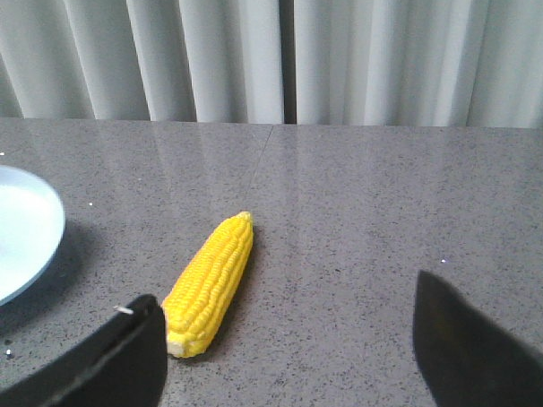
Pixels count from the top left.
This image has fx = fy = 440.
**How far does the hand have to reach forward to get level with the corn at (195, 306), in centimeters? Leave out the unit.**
19.4

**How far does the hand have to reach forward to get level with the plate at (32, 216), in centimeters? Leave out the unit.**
32.0

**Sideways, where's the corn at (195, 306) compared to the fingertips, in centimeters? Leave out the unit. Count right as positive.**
-7.3

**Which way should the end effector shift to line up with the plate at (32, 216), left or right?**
left

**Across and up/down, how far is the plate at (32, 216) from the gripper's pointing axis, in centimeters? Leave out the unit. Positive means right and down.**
(-26.1, 10.2)

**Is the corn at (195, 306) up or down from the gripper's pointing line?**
down

